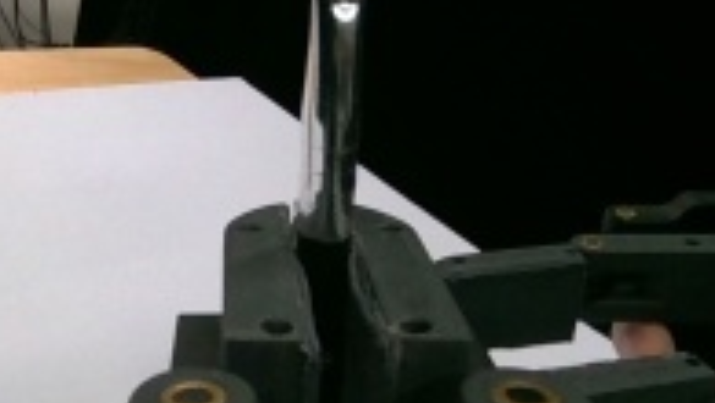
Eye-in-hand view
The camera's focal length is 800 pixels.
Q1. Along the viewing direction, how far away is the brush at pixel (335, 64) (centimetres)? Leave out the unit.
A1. 8.9

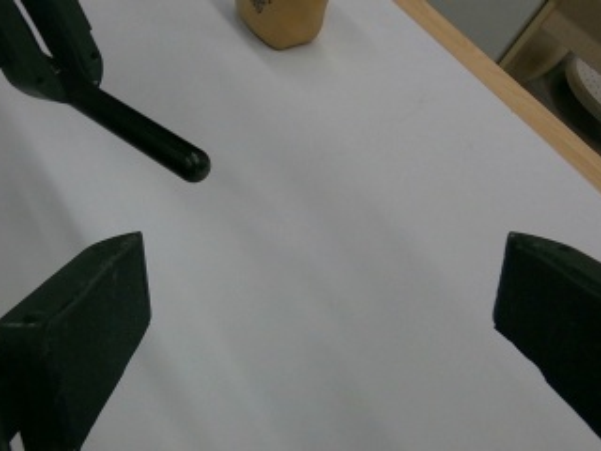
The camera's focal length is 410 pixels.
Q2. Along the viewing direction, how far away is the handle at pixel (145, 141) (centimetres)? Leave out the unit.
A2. 14.0

